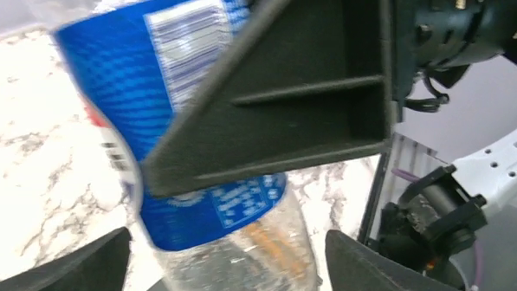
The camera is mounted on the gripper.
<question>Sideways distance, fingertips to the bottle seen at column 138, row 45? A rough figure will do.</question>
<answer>Estimate: 2 centimeters left.</answer>
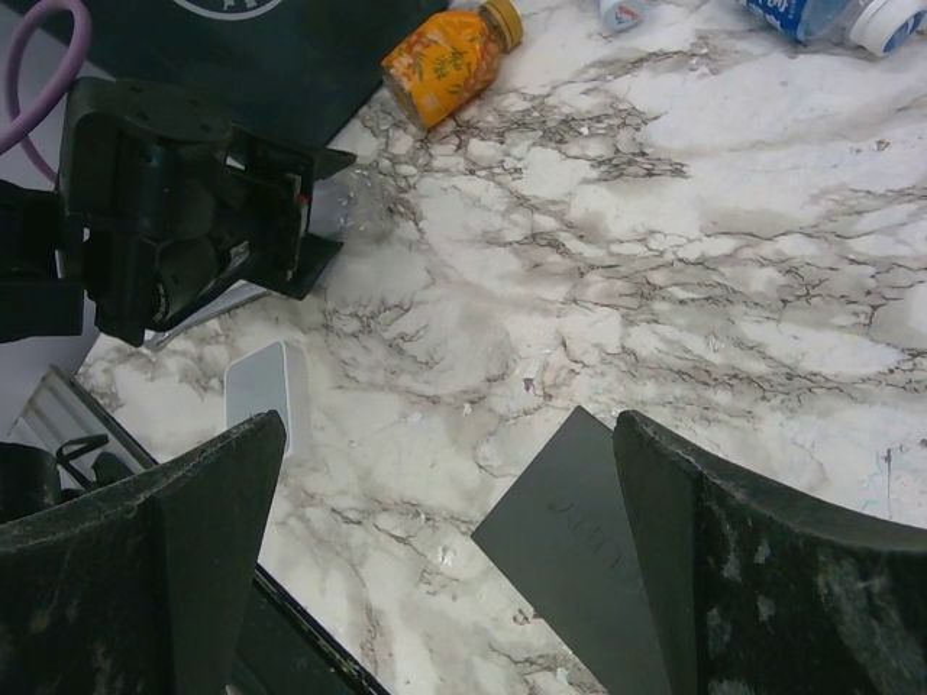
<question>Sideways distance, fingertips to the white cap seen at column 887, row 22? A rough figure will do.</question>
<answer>Estimate: 24 centimeters right.</answer>
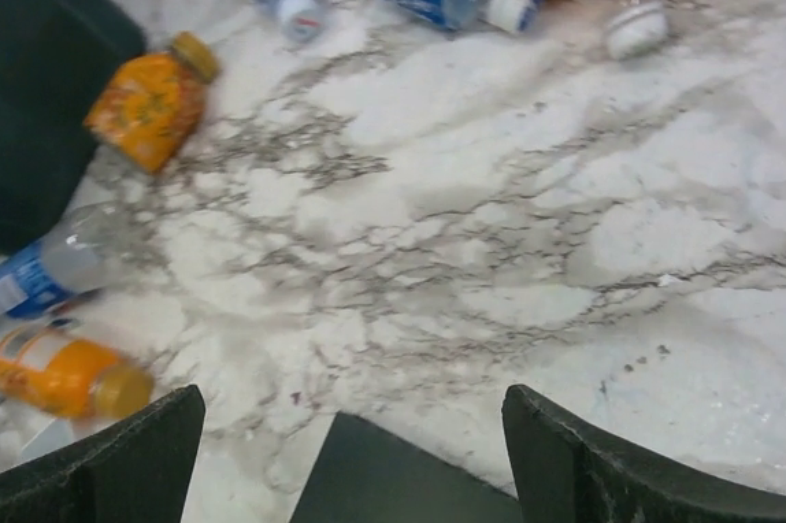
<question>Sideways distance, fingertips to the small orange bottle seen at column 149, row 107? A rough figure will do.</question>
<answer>Estimate: 17 centimeters left.</answer>
